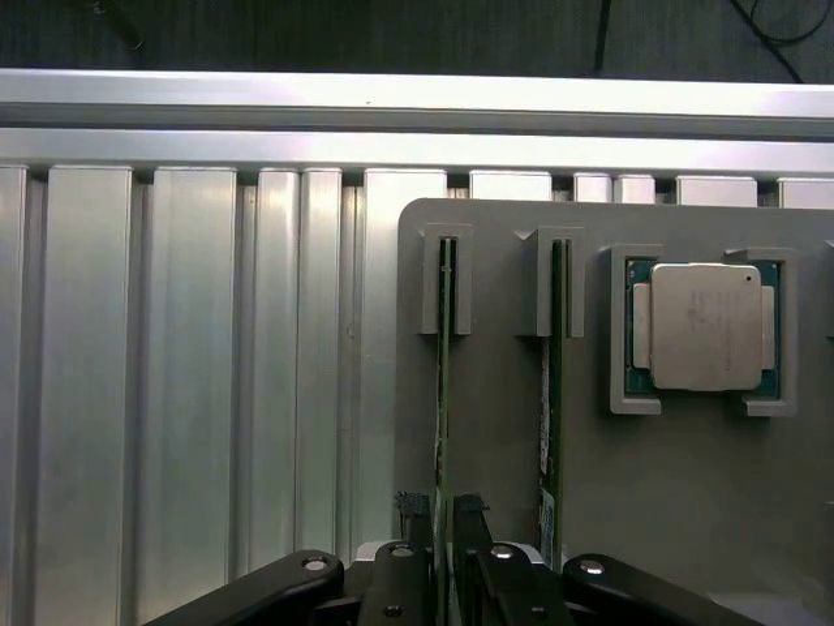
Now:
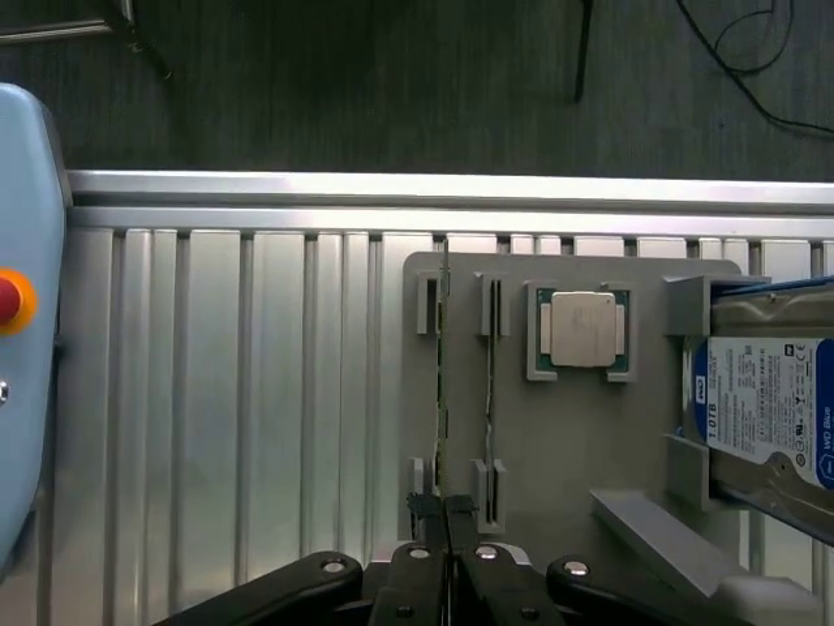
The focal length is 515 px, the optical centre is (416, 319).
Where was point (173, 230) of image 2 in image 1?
[22, 164]
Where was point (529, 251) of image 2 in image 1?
[604, 198]
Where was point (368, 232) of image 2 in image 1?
[341, 169]
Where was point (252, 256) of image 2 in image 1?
[151, 207]
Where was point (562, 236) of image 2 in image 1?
[656, 176]
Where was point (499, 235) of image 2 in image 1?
[555, 173]
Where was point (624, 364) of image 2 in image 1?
[775, 386]
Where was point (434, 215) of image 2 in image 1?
[449, 142]
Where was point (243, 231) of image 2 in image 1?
[136, 167]
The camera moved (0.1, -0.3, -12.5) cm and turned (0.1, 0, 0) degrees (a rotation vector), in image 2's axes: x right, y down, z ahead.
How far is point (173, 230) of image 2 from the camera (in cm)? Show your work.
Match in image 1: (22, 164)
Lens distortion: small
Corrected for the turn = (22, 164) rotated by (-0.1, 0, 0) degrees = (22, 165)
Shift in x = 22 - 173 = -151 px
Pixels from centre = 22 - 416 = -394 px
Depth = (focal length * move right - pixels from centre * move ahead) / shift = (515 * 0.1 - (-394) * (-12.5)) / (-151) = (51.5 - 4925) / (-151) = -4873.5 / (-151) = 32.3 cm
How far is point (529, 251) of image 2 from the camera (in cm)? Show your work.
Match in image 1: (604, 198)
Lens distortion: small
Corrected for the turn = (604, 198) rotated by (-0.1, 0, 0) degrees = (604, 199)
Shift in x = 604 - 529 = 75 px
Pixels from centre = 604 - 416 = 188 px
Depth = (focal length * move right - pixels from centre * move ahead) / shift = (515 * 0.1 - 188 * (-12.5)) / 75 = (51.5 - (-2350)) / 75 = 2401.5 / 75 = 32.0 cm
